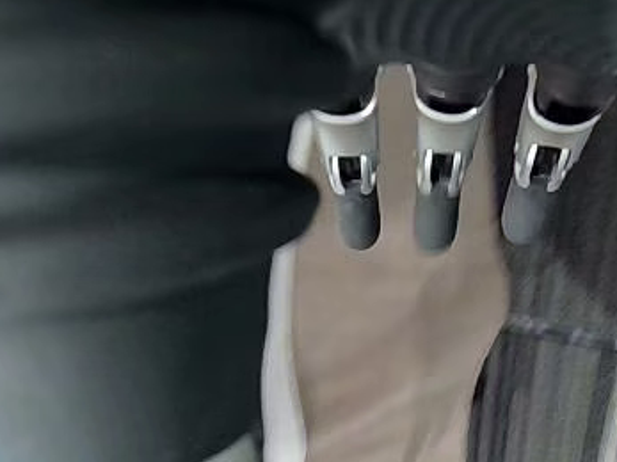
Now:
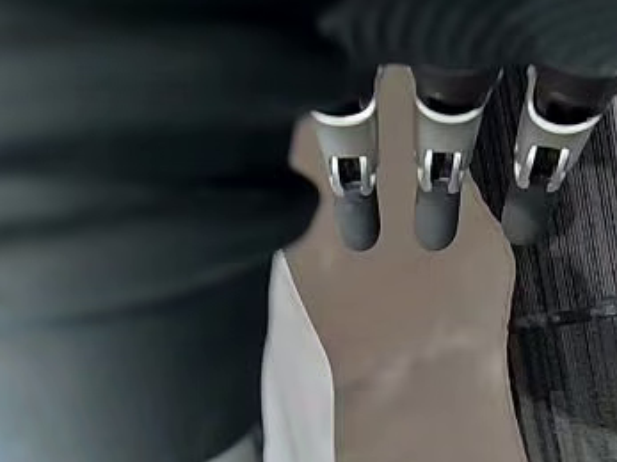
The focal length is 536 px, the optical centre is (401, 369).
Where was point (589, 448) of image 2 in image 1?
[527, 448]
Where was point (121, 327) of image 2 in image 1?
on the gripper
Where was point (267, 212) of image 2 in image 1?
on the gripper
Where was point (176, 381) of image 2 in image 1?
on the gripper
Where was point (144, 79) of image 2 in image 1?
on the gripper
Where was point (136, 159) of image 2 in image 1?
on the gripper
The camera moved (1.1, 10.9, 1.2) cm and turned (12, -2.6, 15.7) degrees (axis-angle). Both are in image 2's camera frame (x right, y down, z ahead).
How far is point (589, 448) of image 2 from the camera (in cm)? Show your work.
Match in image 1: (527, 448)
Lens distortion: small
Without the rotation = (527, 448) rotated by (-12, 2.6, -15.7) degrees = (593, 525)
Shift in y = 525 - 448 = 77 px
Pixels from centre = 525 - 369 = 156 px
Depth = (focal length * move down - pixels from centre * move ahead) / shift = (536 * 10.9 - 156 * 1.2) / 77 = (5842.4 - 187.2) / 77 = 5655.2 / 77 = 73.4 cm
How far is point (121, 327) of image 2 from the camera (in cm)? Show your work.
Match in image 1: it moves with the camera, so can't triangulate
Depth by eye: about 5.5 cm
